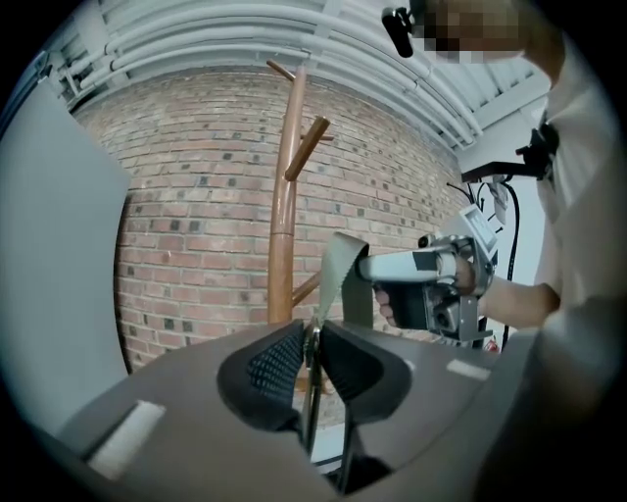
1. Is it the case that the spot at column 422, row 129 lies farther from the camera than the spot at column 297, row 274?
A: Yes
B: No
A
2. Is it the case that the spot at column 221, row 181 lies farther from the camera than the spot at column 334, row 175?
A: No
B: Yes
A
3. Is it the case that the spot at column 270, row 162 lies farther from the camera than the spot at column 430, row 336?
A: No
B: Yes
A
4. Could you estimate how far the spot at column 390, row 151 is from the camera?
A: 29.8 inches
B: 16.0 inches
A
